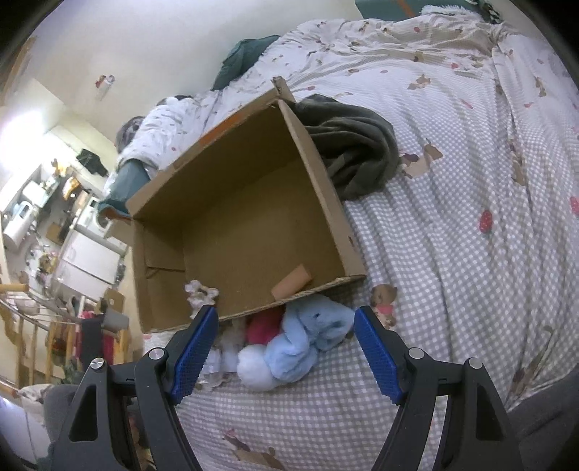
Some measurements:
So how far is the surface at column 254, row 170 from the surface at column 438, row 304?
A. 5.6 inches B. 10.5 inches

B

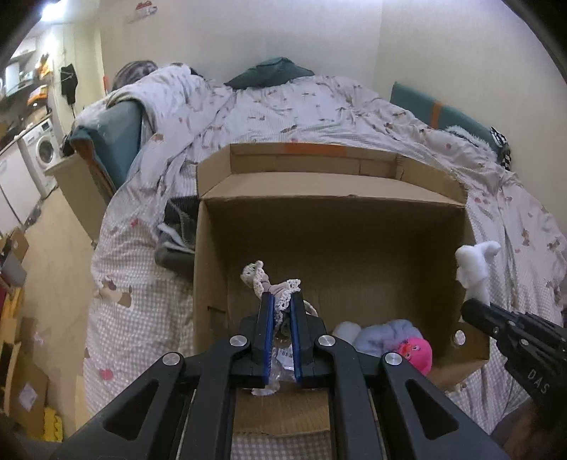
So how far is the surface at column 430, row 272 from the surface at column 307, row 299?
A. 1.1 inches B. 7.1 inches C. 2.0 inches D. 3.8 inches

B

